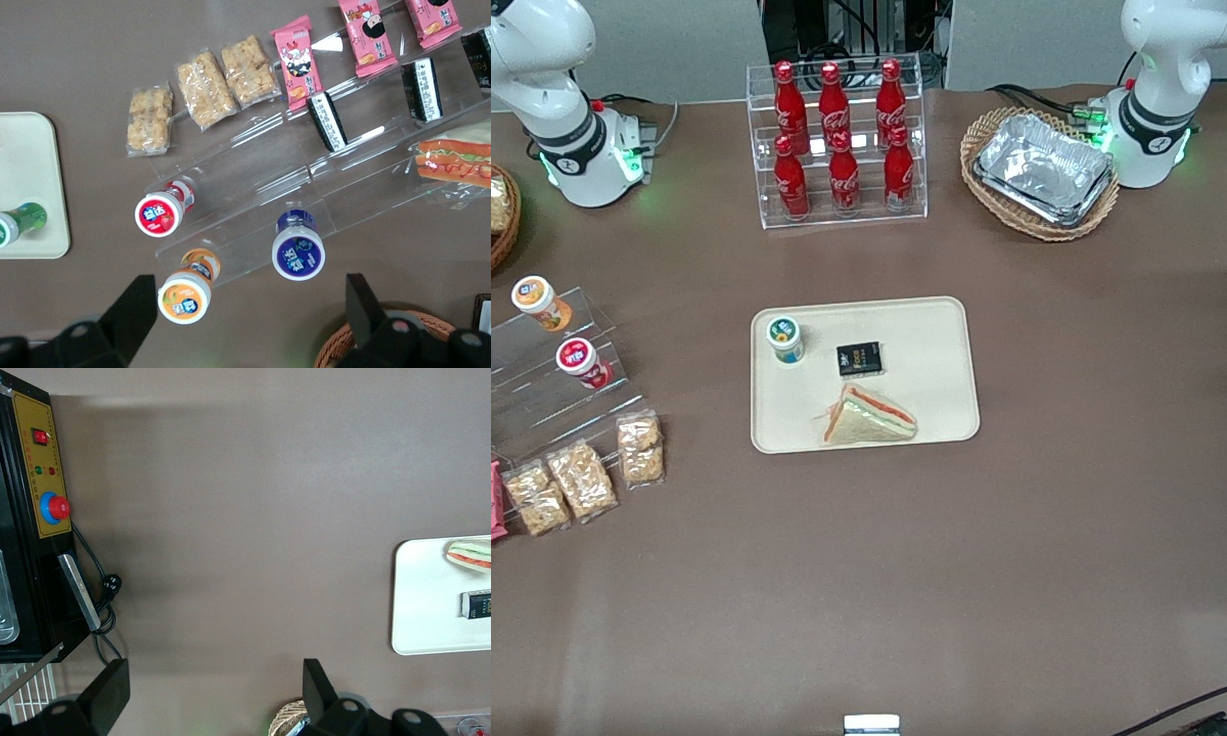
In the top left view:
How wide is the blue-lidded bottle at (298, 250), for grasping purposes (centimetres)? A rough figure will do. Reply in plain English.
To fit around the blue-lidded bottle at (298, 250), the fingers should spread 5cm.
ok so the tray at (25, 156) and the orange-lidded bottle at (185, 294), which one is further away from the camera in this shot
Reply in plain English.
Of the pair the tray at (25, 156) and the orange-lidded bottle at (185, 294), the one farther out is the tray.
